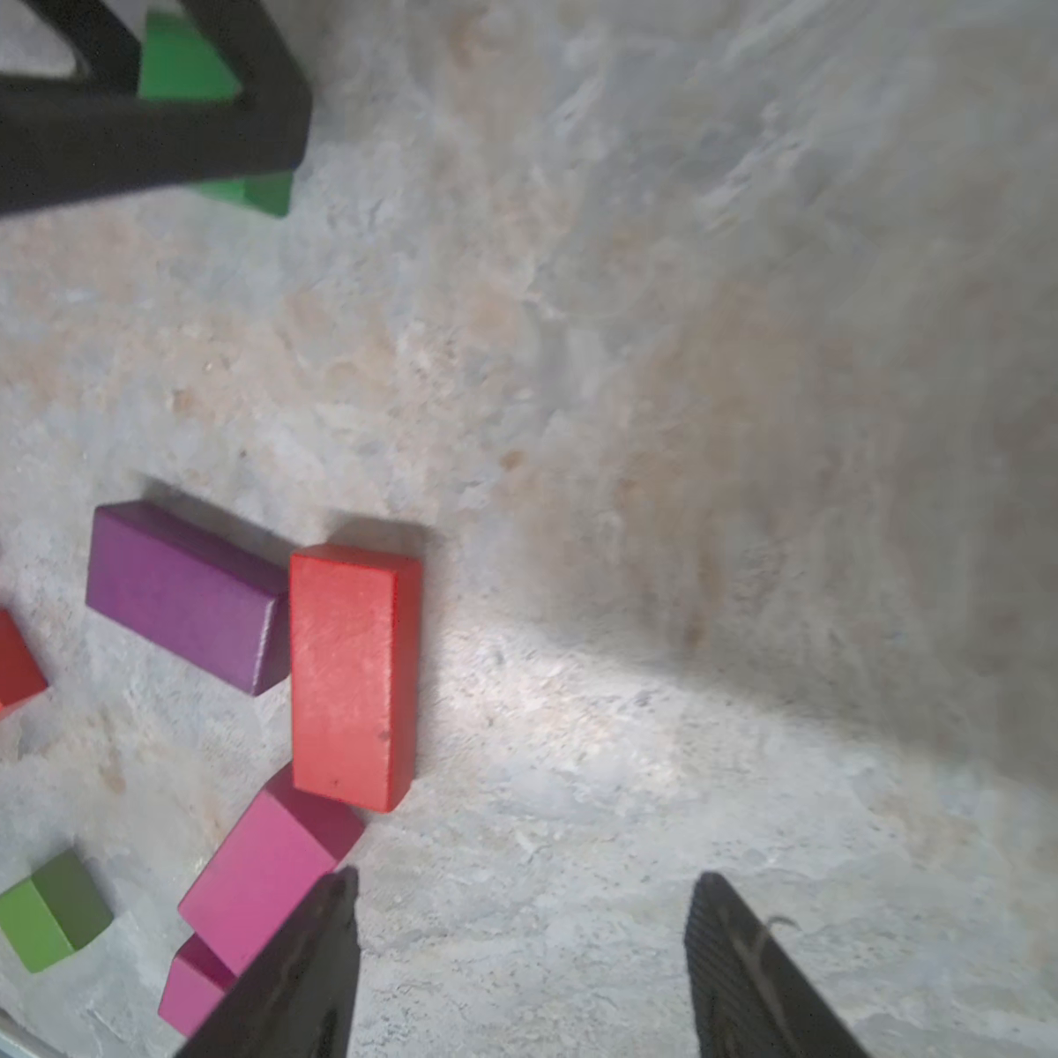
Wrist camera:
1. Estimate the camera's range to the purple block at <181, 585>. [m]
0.156
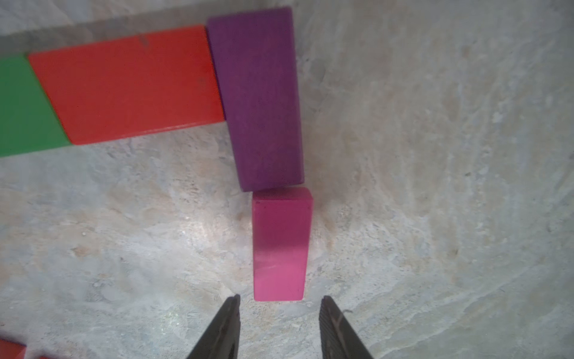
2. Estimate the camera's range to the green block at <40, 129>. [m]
0.076
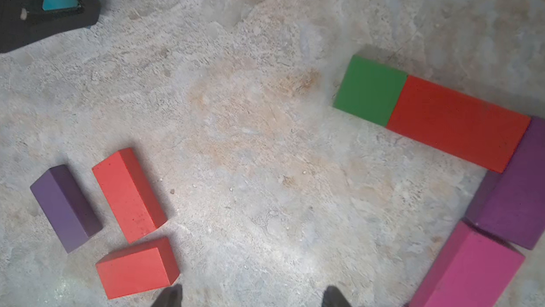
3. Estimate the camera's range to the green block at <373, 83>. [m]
0.166
